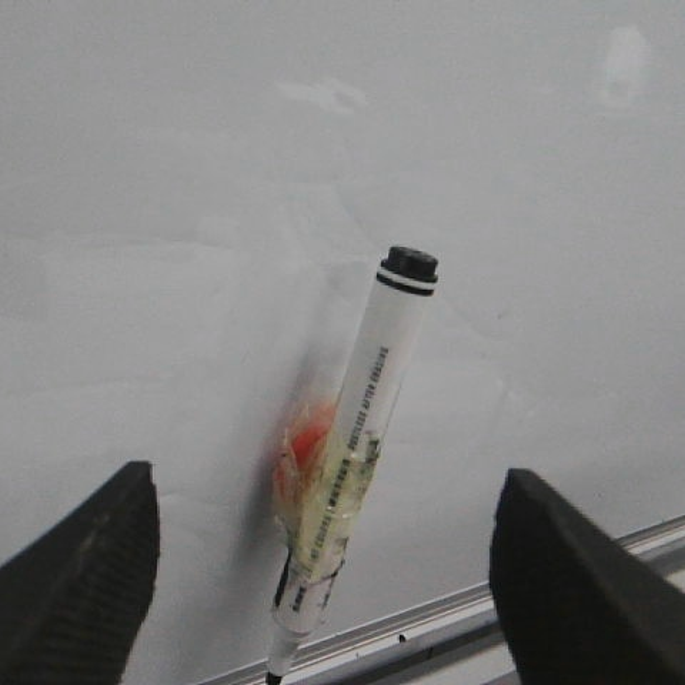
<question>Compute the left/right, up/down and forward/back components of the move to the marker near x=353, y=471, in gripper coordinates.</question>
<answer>Right 0.007 metres; down 0.032 metres; forward 0.061 metres</answer>
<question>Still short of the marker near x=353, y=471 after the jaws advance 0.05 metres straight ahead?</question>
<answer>Yes</answer>
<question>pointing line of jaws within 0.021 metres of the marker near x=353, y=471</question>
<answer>No</answer>
